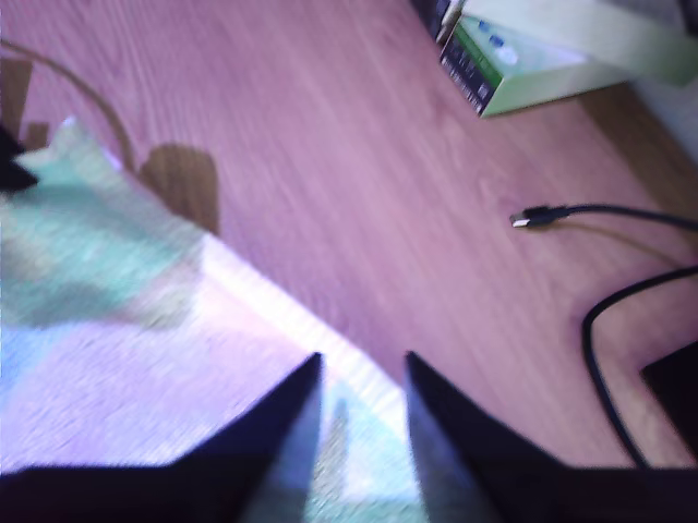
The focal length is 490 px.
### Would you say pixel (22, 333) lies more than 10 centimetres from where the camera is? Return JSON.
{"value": true}

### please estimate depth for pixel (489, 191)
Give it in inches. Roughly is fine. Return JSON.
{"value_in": 10}

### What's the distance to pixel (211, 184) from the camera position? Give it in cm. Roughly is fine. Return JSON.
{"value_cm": 22}

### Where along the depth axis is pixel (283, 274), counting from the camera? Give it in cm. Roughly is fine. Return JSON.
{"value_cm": 21}

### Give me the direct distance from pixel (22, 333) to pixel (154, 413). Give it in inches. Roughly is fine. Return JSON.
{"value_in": 2}

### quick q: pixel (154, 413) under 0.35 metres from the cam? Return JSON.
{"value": true}

